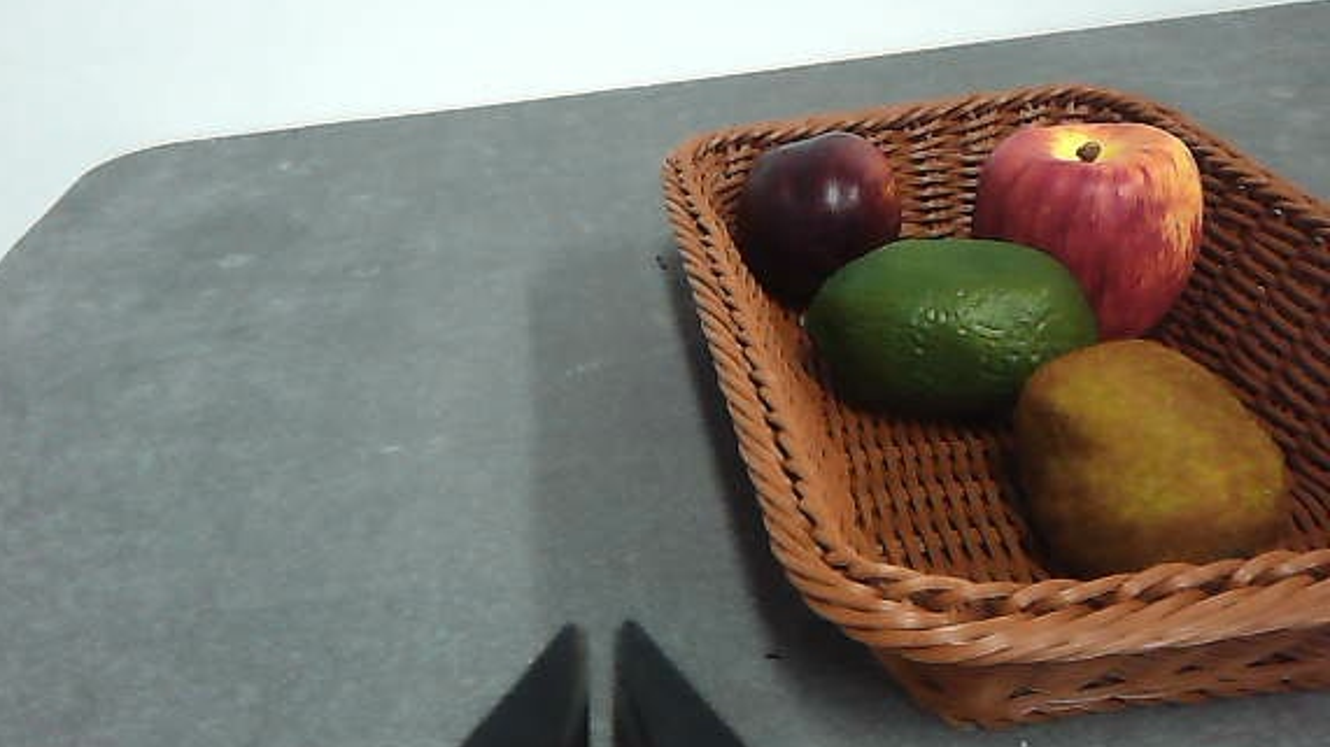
Q: If you covered the left half of this photo with your hand, would most of the wicker basket at pixel (x=897, y=529) still be visible?
[A] no
[B] yes
A: B
Q: Does moving the green fruit at pixel (x=935, y=324) to the image centre require increasing its x-coordinate?
[A] no
[B] yes
A: A
Q: If y grows downward from the top of the photo, does the green fruit at pixel (x=935, y=324) have a smaller y than the red-yellow apple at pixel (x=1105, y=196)?
[A] yes
[B] no
A: B
